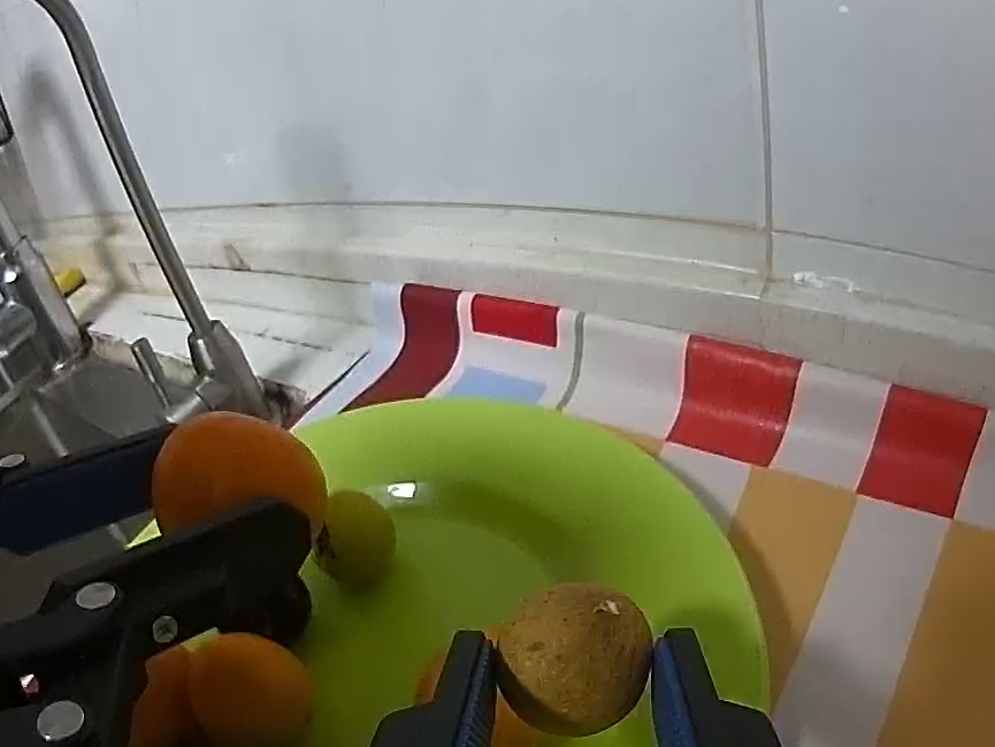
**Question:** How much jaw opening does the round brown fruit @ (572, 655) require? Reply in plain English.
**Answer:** To grasp the round brown fruit @ (572, 655), the gripper must open about 2.4 cm.

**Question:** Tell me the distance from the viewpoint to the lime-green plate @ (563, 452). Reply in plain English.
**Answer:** Measured from the camera, the lime-green plate @ (563, 452) is 22.5 cm away.

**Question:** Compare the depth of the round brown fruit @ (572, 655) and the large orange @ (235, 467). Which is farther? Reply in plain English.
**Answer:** Of the round brown fruit @ (572, 655) and the large orange @ (235, 467), the one with the larger depth is the large orange.

